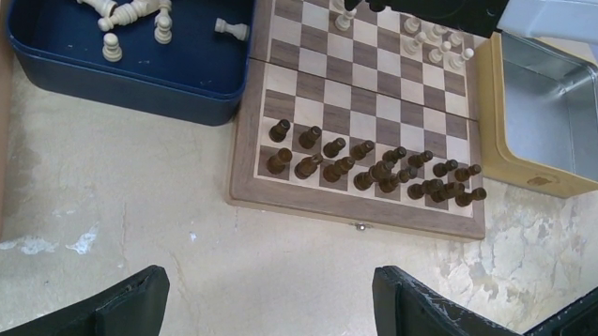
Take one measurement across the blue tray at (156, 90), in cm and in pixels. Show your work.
Physical size ≈ 20.6 cm
Opposite edges: (15, 51), (248, 51)
Size in pixels = 248 - 15 = 233 px
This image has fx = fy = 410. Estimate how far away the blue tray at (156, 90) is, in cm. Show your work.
Depth = focal length · physical size / size in pixels = 410 · 20.6 / 233 = 36.2 cm
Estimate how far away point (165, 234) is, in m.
0.355
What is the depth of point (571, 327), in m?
0.482
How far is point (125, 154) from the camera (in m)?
0.358
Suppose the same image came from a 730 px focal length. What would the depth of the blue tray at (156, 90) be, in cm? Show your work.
Depth = focal length · physical size / size in pixels = 730 · 20.6 / 233 = 64.5 cm
